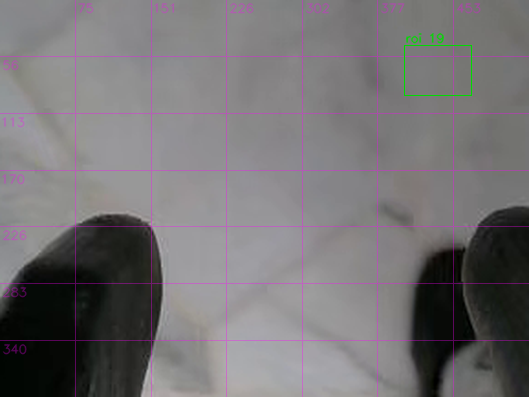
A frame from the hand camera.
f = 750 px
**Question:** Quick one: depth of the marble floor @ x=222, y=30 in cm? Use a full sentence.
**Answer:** The range from the camera to the marble floor @ x=222, y=30 is 69.4 centimetres.

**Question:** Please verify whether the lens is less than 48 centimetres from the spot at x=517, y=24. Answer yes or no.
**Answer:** no

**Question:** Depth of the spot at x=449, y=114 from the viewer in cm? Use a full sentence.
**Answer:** Looking through the camera, the spot at x=449, y=114 is about 66.6 centimetres away.

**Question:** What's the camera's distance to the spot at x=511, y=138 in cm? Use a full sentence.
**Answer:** Measured from the camera, the spot at x=511, y=138 is 65.9 centimetres away.

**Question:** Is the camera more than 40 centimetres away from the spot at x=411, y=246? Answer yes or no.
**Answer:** yes

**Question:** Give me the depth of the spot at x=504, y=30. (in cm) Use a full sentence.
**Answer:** The estimated depth of the spot at x=504, y=30 from the camera is 66.3 centimetres.

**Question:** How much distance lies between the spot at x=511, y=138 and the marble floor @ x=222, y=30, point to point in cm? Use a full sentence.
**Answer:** The direct distance between the spot at x=511, y=138 and the marble floor @ x=222, y=30 works out to 28.1 centimetres.

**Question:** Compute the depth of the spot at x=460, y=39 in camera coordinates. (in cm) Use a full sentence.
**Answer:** Looking through the camera, the spot at x=460, y=39 is about 66.7 centimetres away.

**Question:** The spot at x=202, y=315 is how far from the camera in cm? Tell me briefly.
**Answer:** The camera depth at the spot at x=202, y=315 is 68.7 centimetres.

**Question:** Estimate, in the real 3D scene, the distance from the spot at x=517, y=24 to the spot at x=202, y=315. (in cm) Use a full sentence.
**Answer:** A string stretched from the spot at x=517, y=24 to the spot at x=202, y=315 would measure 38.8 centimetres.

